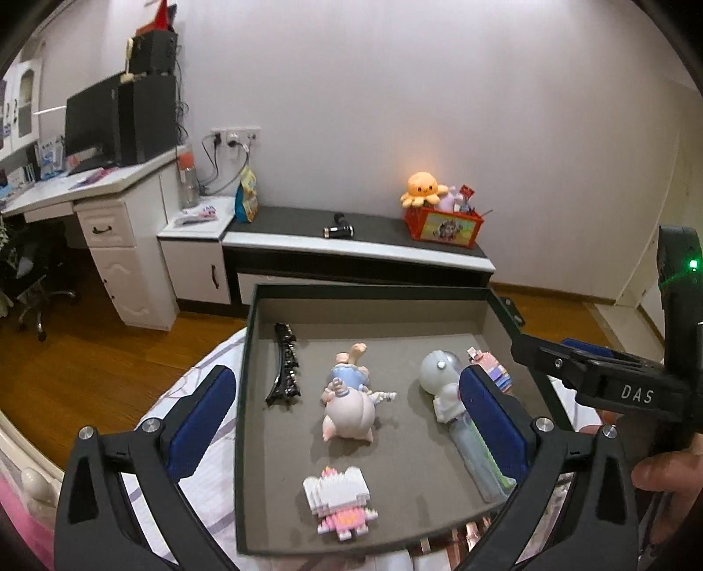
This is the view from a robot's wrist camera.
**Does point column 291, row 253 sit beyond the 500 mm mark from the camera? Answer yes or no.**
Yes.

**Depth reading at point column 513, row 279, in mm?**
1637

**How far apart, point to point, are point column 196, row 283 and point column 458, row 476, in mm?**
1196

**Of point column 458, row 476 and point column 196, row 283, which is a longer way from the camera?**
point column 196, row 283

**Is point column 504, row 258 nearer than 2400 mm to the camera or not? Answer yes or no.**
Yes.

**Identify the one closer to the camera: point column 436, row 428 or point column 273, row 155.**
point column 436, row 428

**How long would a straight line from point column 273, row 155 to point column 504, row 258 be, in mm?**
1475

